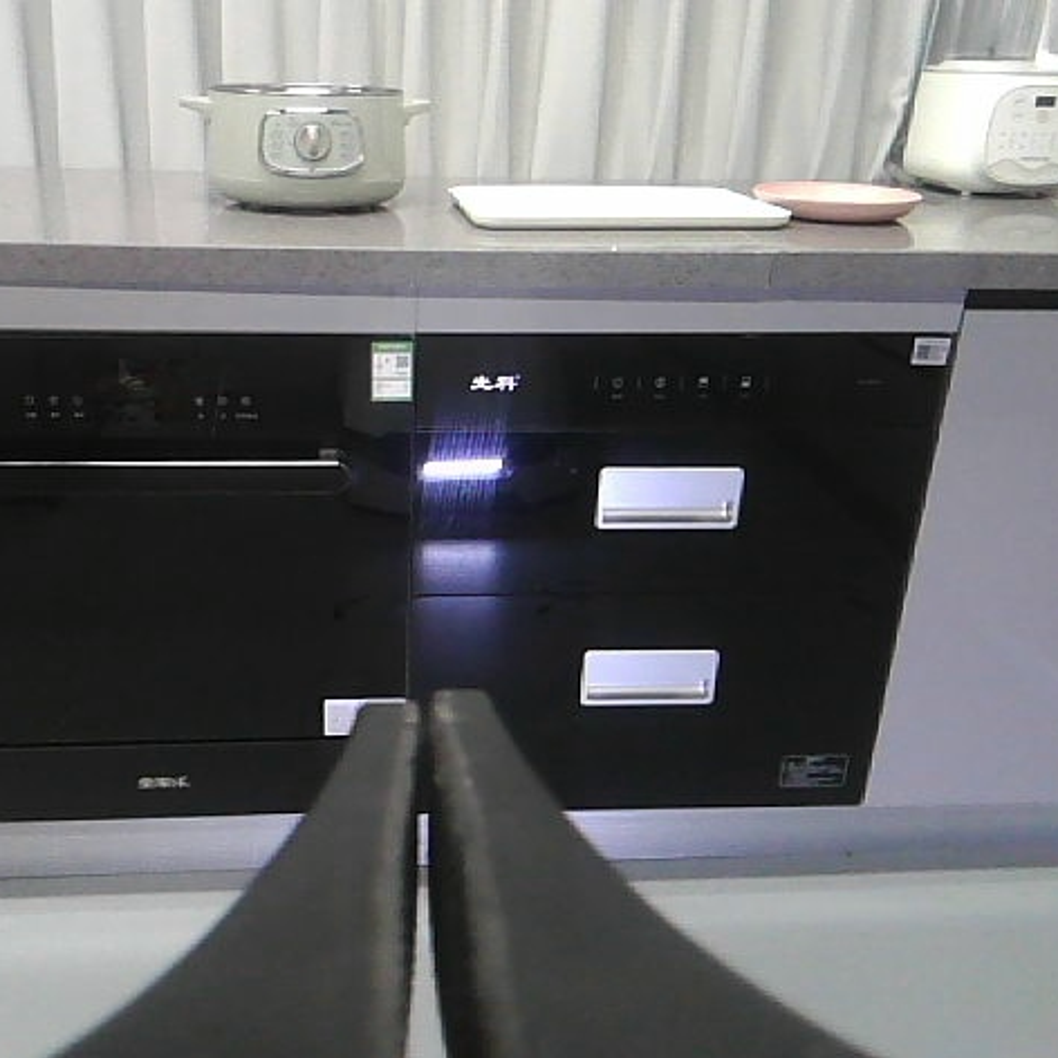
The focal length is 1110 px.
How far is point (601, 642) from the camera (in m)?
1.335
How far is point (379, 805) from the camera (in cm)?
9.2
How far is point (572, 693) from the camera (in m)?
1.363
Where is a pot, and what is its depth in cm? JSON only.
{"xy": [290, 144], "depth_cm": 126.4}
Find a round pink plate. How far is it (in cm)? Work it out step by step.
Position in the image: (848, 202)
Edge pixels: (758, 197), (912, 206)
Apparent size = √((912 - 758)² + (206 - 197)²) = 154 px
True size ≈ 17.9 cm
Depth = focal length × true size / apparent size = 1110 × 17.9 / 154 = 129.0 cm
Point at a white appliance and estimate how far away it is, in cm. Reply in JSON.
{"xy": [996, 110], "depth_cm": 152.4}
